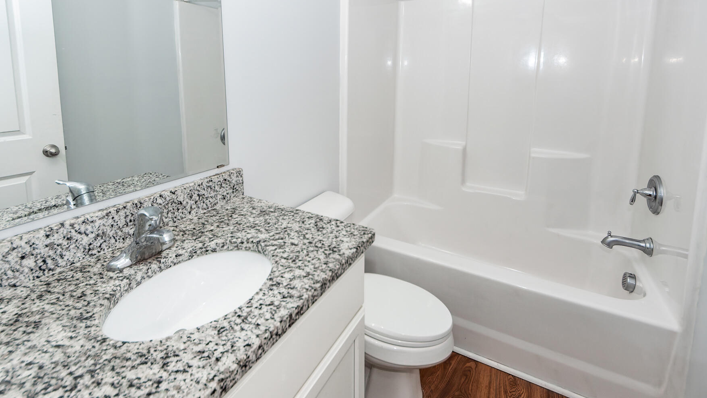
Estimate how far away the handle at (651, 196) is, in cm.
126.2
